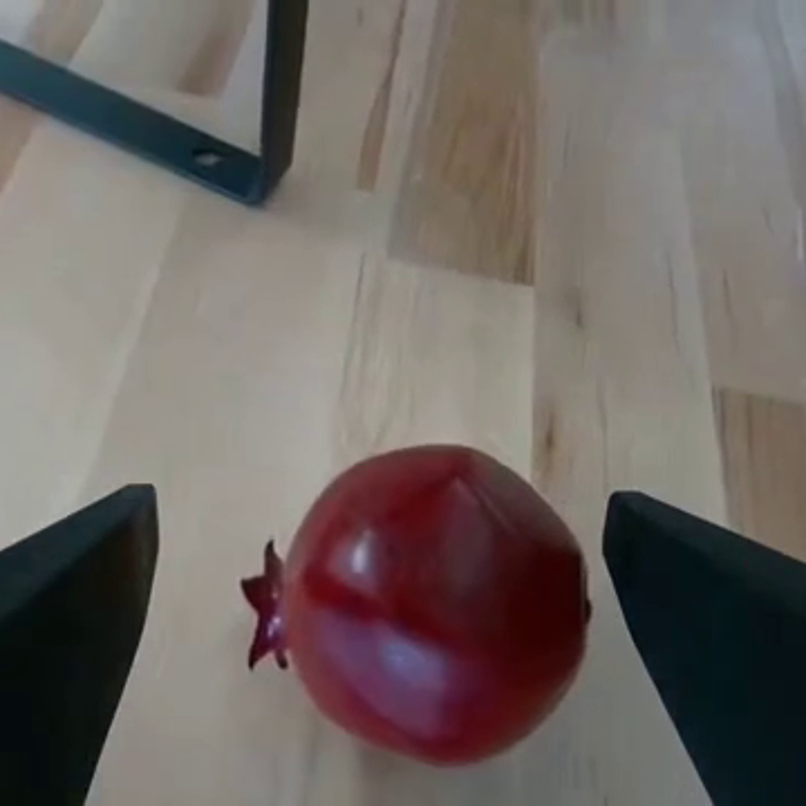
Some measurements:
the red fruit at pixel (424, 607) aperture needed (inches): 2
